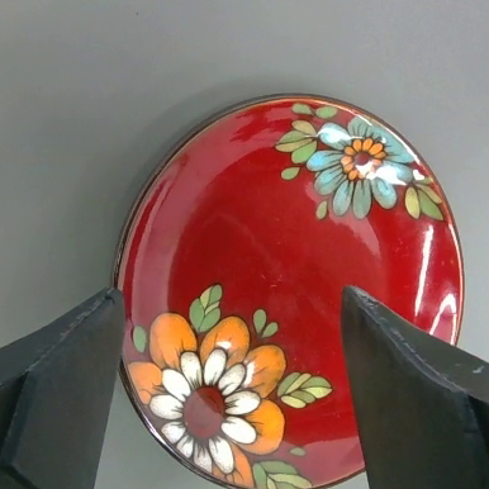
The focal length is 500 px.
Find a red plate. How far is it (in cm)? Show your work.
Position in the image: (294, 198)
Endpoints: (167, 447), (395, 132)
Span in the image = √((395 − 167)² + (447 − 132)²) = 389 px
True span ≈ 15.6 cm
Depth = focal length × true span / span in the image = 500 × 15.6 / 389 = 20.1 cm
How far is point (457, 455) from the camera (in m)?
0.071
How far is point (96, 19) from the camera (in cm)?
18.5
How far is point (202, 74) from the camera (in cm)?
19.9
